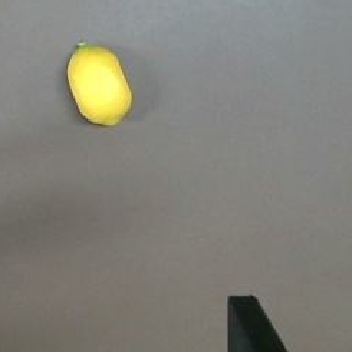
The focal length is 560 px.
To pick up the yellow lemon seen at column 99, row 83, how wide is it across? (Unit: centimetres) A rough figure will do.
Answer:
Close to 6 centimetres.
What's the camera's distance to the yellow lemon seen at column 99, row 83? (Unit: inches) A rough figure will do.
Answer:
22 inches or so.
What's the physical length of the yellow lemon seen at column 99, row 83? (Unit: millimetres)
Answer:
90 millimetres end to end.
